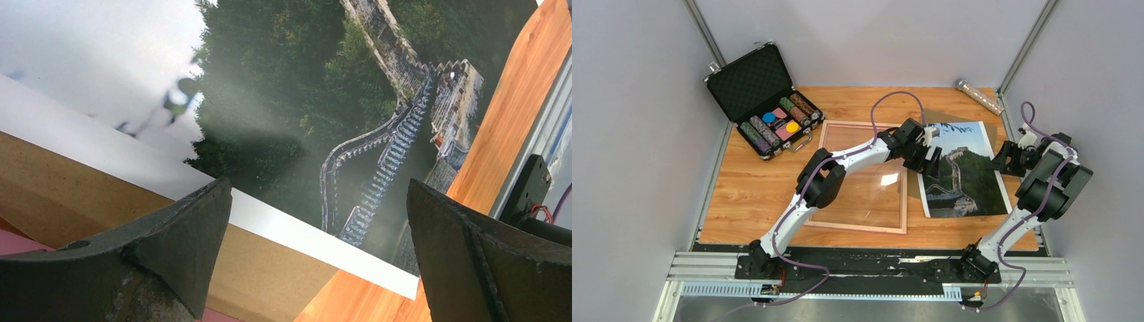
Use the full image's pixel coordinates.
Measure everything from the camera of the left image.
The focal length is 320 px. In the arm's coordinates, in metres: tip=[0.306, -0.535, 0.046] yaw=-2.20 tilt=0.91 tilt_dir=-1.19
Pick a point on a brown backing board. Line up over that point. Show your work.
Brown backing board: pixel (96, 189)
Spot straight below the gripper: (289, 173)
Offset right in the image ≈ -0.085 m
Offset up in the image ≈ 0.004 m
Image right, in the arm's axes = (cos(yaw), sin(yaw)) = (cos(-2.20), sin(-2.20)) = (-0.589, -0.808)
Image up, in the arm's axes = (-sin(yaw), cos(yaw)) = (0.808, -0.589)
Move = offset right * image right + offset up * image up = -0.085 * (-0.589, -0.808) + 0.004 * (0.808, -0.589) = (0.053, 0.066) m
Target = tip + move = (0.306, -0.535) + (0.053, 0.066) = (0.359, -0.469) m
Distance to move = sqrt(0.053^2 + 0.066^2) = 0.085 m
Already lined up (within 0.02 m)? 0.085 >= 0.02, so no
